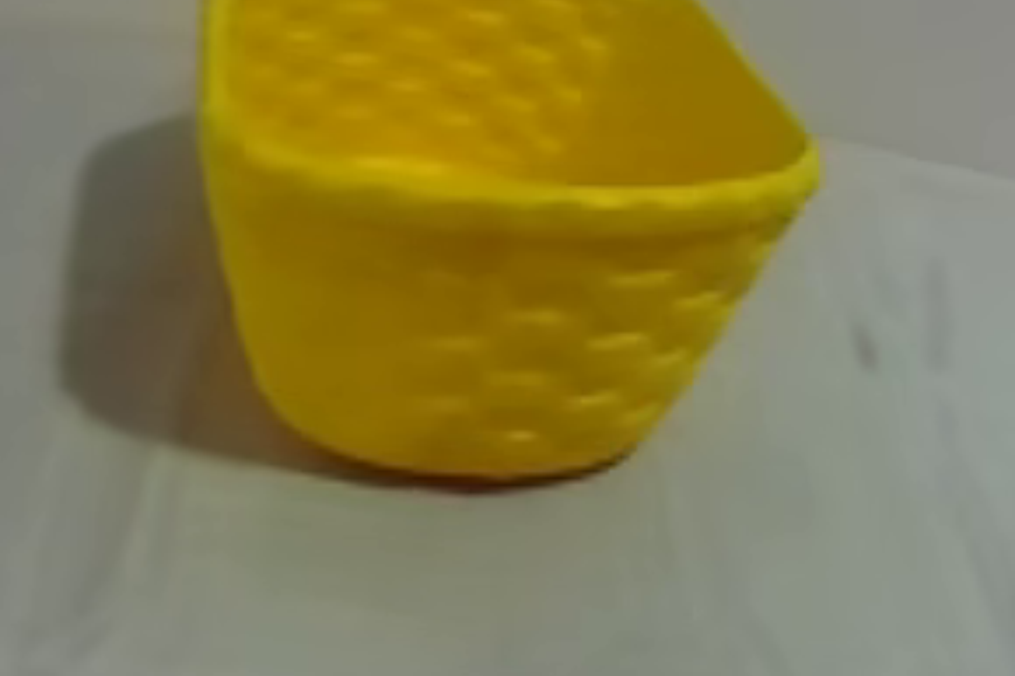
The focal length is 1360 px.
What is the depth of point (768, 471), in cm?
47.1
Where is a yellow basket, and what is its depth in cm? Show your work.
Position in the image: (544, 288)
Opposite edges: (209, 182), (789, 220)
Span in the image = sqrt((789 - 209)^2 + (220 - 182)^2) = 581 px
True span: about 17.0 cm
Distance = focal length * true span / span in the image = 1360 * 17.0 / 581 = 39.8 cm
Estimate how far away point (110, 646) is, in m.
0.360
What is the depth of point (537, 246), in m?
0.363
